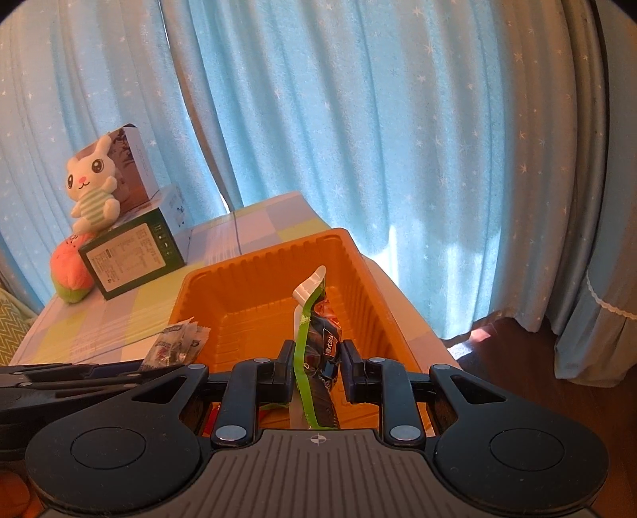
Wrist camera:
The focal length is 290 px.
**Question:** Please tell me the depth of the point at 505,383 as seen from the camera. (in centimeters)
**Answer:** 92.7 centimeters

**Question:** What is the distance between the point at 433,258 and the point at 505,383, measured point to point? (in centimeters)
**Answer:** 58.5 centimeters

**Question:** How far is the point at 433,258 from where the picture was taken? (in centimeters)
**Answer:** 91.2 centimeters

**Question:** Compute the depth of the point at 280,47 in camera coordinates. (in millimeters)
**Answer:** 573 millimeters

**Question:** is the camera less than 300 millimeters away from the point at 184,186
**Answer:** no

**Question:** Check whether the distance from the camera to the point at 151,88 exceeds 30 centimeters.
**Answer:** yes

